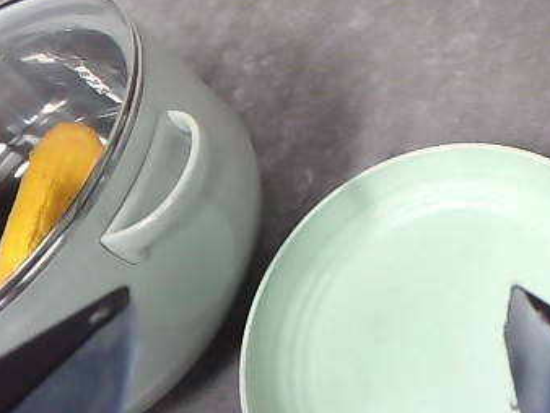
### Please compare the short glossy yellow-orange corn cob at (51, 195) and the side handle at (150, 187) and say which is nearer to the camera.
side handle

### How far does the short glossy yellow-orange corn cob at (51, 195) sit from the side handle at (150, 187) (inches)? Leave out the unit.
4.4

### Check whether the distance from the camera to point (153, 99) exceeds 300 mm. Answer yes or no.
Yes

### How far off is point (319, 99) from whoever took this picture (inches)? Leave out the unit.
19.1

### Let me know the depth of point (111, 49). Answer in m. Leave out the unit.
0.425

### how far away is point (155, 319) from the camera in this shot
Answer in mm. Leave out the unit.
365

